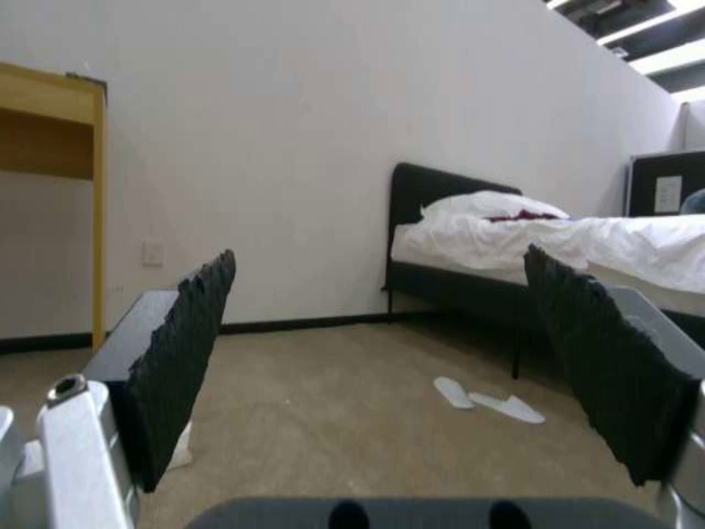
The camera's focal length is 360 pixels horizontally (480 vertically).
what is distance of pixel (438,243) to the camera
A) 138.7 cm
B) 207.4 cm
B
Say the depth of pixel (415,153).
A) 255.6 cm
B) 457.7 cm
A
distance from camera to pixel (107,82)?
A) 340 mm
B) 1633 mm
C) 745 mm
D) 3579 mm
B
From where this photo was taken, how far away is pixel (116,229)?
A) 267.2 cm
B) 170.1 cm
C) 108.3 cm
B
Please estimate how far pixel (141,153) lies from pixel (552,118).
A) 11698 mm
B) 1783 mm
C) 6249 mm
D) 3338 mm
D
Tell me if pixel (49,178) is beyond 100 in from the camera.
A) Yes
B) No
B
